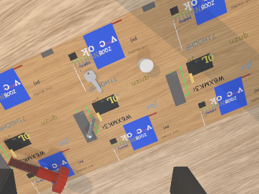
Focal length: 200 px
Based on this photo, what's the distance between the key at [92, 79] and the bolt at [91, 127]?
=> ~96 mm
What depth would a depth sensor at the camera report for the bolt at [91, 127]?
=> The bolt at [91, 127] sits about 381 mm away.
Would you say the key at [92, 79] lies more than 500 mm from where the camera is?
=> no
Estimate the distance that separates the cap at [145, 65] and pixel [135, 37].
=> roughly 52 mm
